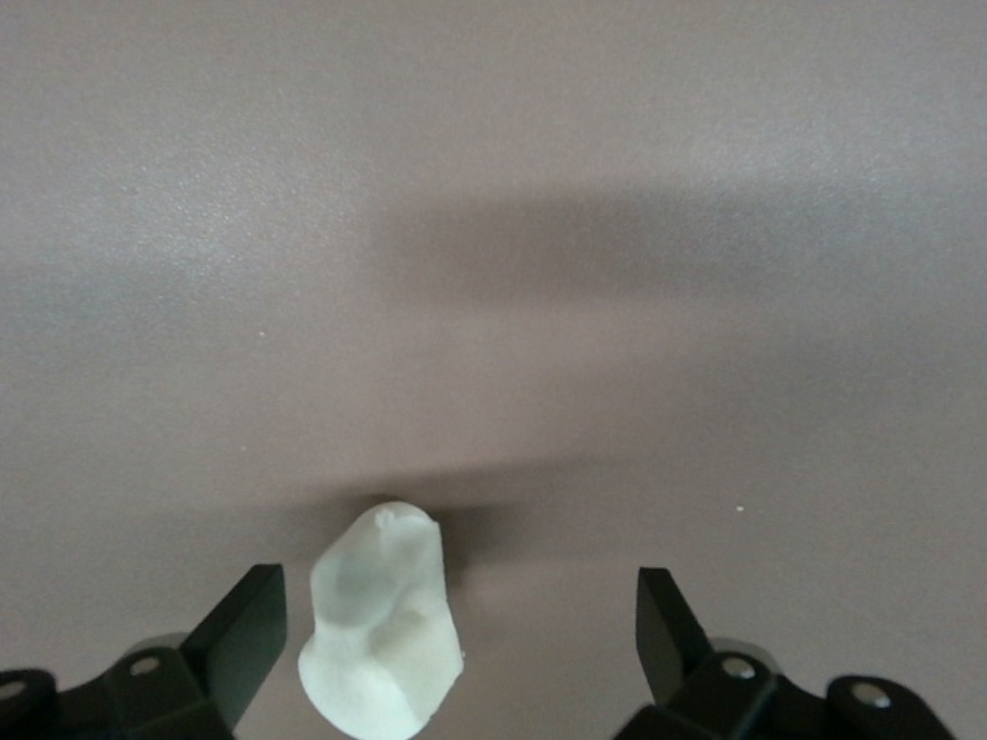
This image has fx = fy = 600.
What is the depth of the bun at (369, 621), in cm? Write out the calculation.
Actual span ≈ 3.9 cm
Edges: (313, 621), (452, 621)
Span in the image = 452 − 313 = 139 px
Depth = focal length × actual span / span in the image = 600 × 3.9 / 139 = 16.8 cm
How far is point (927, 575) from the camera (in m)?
0.215
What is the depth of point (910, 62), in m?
0.174
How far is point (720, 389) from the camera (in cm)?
19.3
